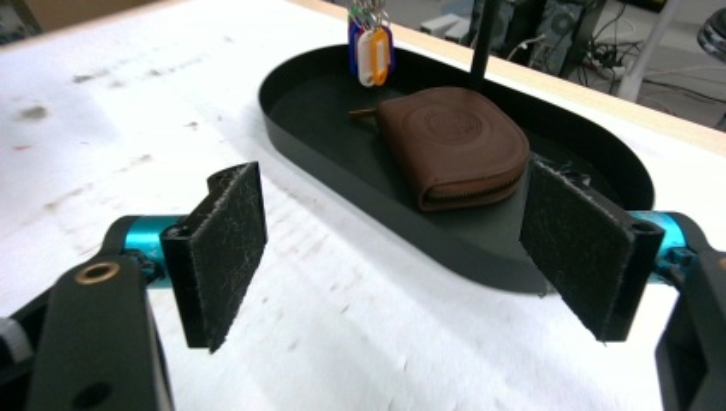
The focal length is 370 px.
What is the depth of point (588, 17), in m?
1.404
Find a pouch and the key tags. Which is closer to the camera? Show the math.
Pouch: at (454, 146), depth ≈ 24.6 cm
Key tags: at (368, 53), depth ≈ 31.5 cm
Comparison: 24.6 < 31.5
Closer: pouch
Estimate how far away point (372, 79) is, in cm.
33.3
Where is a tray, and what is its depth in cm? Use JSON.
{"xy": [478, 249], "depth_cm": 18.9}
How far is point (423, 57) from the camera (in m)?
0.328
